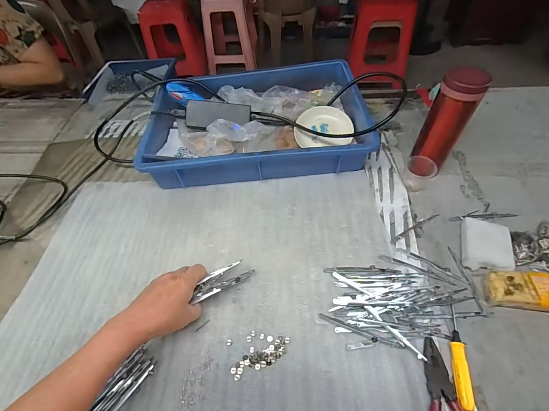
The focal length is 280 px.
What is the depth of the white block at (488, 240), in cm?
43.1
